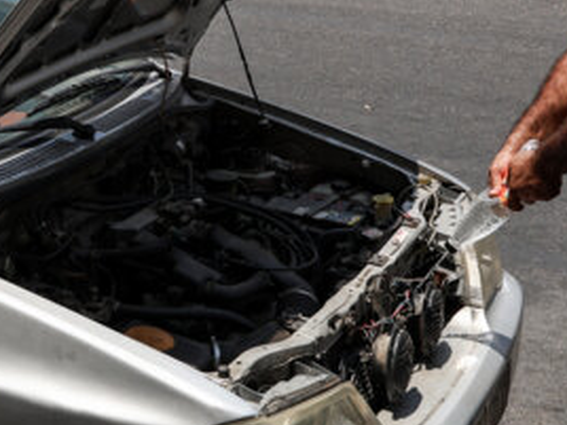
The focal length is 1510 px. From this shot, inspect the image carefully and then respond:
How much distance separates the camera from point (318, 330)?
3342 mm

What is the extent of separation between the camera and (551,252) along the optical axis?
6.41 m

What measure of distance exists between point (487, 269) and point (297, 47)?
621cm

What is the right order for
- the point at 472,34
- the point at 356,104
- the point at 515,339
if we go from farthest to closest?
1. the point at 472,34
2. the point at 356,104
3. the point at 515,339

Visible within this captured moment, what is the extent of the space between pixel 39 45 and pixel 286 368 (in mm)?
912

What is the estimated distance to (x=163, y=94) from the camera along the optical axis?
4468 millimetres

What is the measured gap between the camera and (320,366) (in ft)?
10.7

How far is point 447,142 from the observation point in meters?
7.90

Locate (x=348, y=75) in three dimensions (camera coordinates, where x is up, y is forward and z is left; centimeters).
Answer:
(85, 939, -40)

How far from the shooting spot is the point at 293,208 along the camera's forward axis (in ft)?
14.0

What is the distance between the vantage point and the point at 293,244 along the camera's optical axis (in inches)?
157

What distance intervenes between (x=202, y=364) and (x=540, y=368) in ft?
7.24

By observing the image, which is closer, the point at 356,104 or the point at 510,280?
the point at 510,280

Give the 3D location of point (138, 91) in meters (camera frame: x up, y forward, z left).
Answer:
(0.36, 4.49, 0.43)

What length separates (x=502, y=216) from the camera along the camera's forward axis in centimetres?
385

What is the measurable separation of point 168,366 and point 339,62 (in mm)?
6951

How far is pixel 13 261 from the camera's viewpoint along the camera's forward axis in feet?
11.7

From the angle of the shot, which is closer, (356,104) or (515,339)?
(515,339)

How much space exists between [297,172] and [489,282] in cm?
80

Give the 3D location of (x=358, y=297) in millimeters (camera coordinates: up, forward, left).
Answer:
(-199, 3564, -175)

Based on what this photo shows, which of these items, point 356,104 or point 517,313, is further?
point 356,104

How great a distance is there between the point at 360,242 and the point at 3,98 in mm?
1148

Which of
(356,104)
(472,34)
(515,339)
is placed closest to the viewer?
(515,339)
